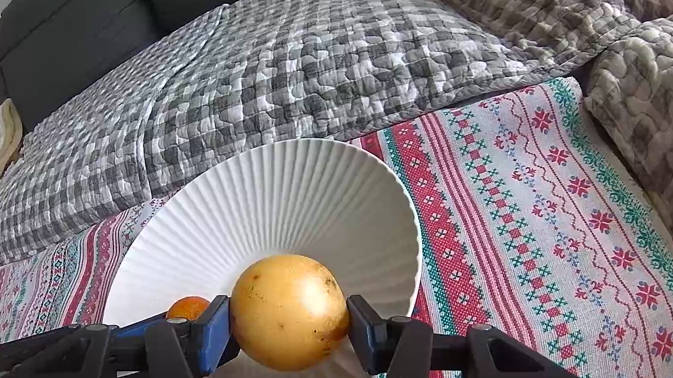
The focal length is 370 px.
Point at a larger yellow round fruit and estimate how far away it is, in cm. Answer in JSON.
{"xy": [290, 316], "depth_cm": 12.1}
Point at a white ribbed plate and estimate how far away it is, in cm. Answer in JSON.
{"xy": [325, 201], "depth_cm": 23.0}
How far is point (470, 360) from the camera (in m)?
0.075
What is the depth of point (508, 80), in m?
0.216
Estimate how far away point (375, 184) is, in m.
0.203
